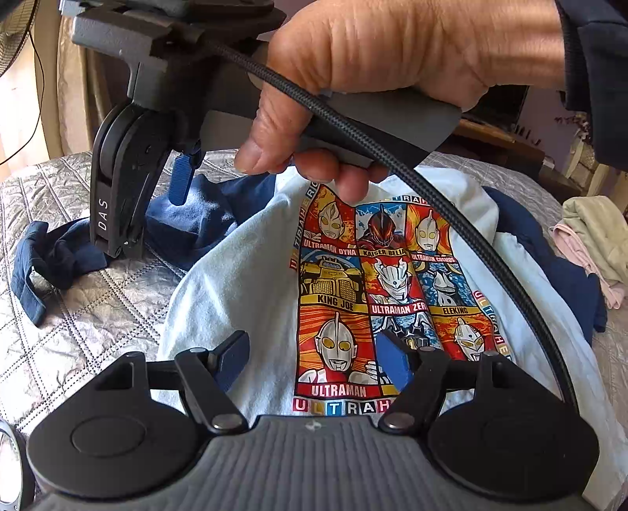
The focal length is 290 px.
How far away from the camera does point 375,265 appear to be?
0.808ft

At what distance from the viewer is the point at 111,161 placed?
90 millimetres

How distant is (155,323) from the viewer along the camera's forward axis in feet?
0.600

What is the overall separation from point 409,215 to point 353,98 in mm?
201

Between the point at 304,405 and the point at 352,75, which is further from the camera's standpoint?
the point at 304,405

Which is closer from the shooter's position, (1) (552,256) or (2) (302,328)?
(2) (302,328)

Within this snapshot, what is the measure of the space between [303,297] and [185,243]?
0.363ft

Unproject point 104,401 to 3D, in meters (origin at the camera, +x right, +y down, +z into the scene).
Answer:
(-0.054, 0.035, 0.057)

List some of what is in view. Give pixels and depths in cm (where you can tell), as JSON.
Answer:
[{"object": "navy garment", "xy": [550, 267], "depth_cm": 26.8}, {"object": "braided cable", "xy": [432, 189]}, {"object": "light blue T-shirt", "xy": [243, 275], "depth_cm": 18.2}]

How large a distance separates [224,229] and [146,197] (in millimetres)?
121

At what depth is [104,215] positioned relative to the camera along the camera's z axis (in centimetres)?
10.8

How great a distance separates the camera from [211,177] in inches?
13.39

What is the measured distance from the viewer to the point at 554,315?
223 mm

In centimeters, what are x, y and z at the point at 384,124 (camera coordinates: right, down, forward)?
(2.9, -5.7, 10.4)

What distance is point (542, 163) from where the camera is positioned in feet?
3.482

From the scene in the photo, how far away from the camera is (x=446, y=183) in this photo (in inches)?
11.07

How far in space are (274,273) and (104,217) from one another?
12.1 centimetres

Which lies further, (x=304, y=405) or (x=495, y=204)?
(x=495, y=204)
